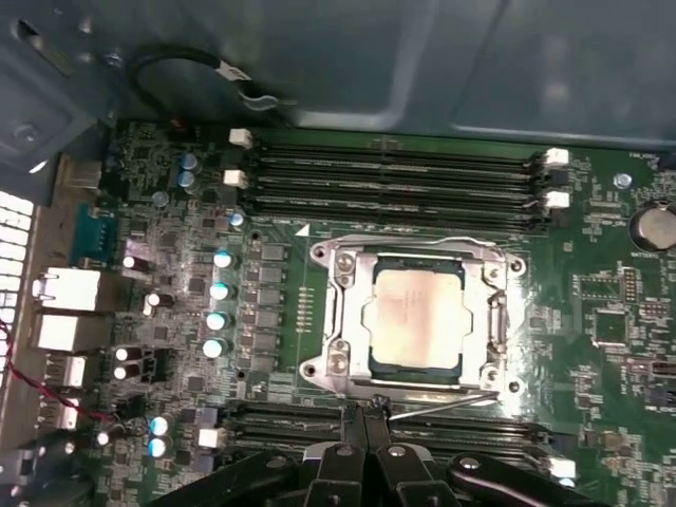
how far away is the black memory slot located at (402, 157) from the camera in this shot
20.6 centimetres.
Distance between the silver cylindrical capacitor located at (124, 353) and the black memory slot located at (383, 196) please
14.1 centimetres.
